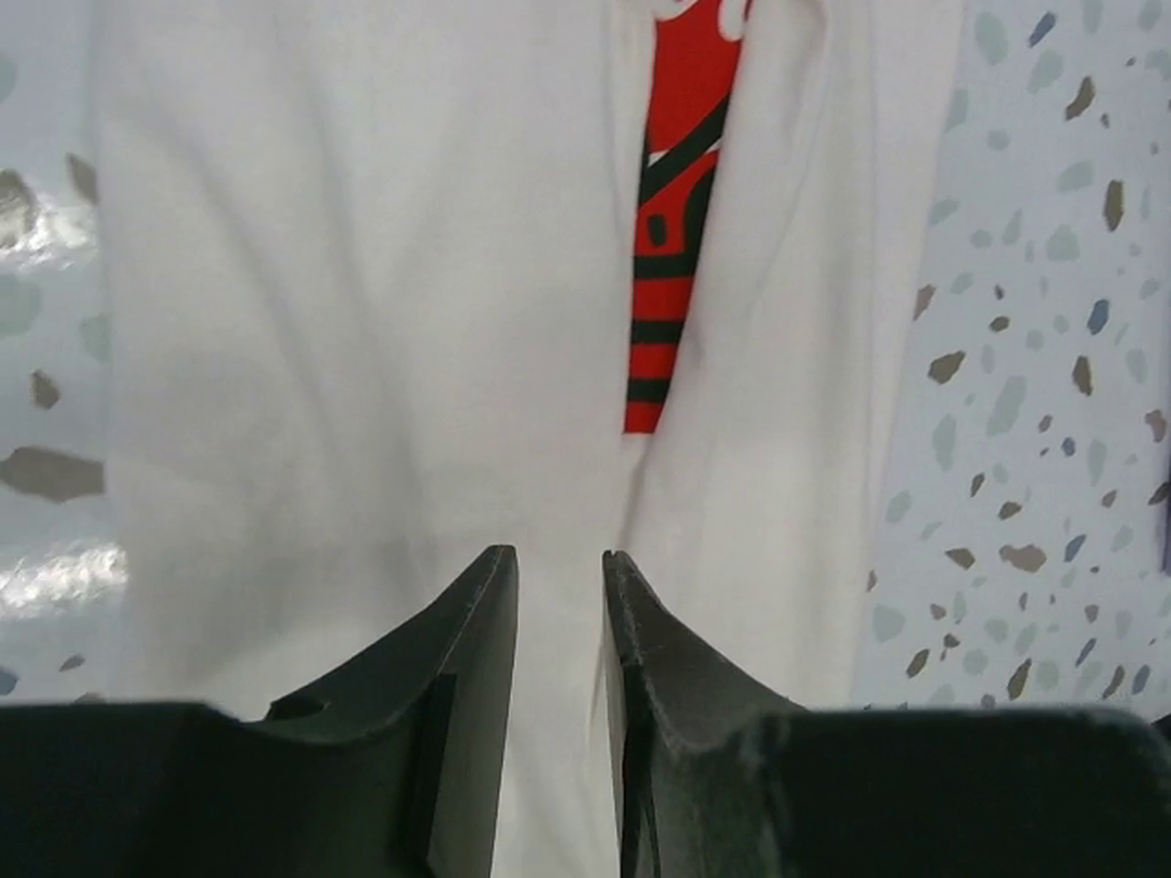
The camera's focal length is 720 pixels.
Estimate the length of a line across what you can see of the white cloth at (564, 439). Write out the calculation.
True size ≈ 23.5 cm
Edges: (112, 439), (870, 439)
Size in the image = 870 − 112 = 758 px
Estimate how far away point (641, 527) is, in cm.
23.1
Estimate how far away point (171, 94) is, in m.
0.162
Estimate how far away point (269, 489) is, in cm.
18.5
